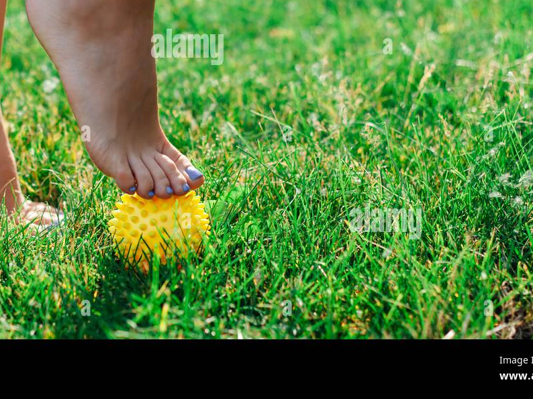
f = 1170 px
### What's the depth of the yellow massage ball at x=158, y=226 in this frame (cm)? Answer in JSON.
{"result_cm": 93.3}

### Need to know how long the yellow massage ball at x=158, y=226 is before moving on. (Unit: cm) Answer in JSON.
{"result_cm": 8.0}

